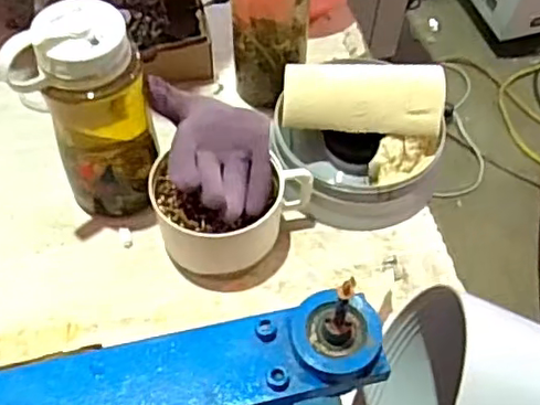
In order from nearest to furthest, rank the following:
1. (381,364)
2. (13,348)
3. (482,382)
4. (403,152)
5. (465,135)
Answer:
(482,382) < (381,364) < (13,348) < (403,152) < (465,135)

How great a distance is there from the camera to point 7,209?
24.71 inches

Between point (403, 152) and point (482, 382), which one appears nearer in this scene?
point (482, 382)

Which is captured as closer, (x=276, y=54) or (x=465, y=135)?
(x=276, y=54)

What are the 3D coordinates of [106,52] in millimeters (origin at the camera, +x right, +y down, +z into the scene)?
(-116, -107, 494)

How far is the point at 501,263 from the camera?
4.575 ft

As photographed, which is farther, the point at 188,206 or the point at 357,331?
the point at 188,206

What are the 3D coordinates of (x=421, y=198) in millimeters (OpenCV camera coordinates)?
(142, -4, 625)

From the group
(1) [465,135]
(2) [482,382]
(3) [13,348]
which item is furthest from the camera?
(1) [465,135]

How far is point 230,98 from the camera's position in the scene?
727mm

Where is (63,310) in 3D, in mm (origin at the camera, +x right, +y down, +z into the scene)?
(-173, 91, 574)

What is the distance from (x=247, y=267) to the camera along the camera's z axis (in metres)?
0.595

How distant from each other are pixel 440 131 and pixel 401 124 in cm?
3.8

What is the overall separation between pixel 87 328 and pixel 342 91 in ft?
0.970

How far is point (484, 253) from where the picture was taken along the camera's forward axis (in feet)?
4.624

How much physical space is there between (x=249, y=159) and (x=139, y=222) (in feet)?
0.400

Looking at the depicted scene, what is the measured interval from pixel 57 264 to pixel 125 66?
0.191m

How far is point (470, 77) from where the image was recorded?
5.455 feet

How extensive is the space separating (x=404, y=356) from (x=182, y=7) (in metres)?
0.447

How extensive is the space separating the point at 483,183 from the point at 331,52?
81.9cm

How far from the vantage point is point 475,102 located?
1.635 m

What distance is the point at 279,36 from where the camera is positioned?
0.640 meters

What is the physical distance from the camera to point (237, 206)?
22.17 inches
